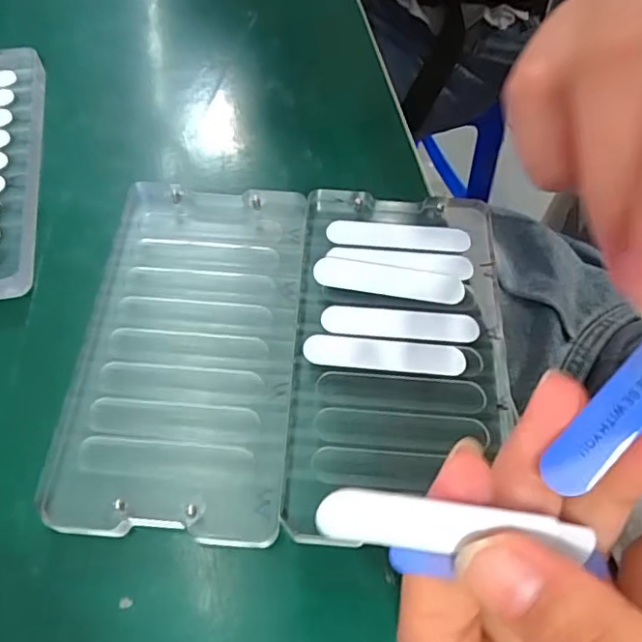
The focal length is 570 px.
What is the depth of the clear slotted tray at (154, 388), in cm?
19.1
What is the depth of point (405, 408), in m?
0.185
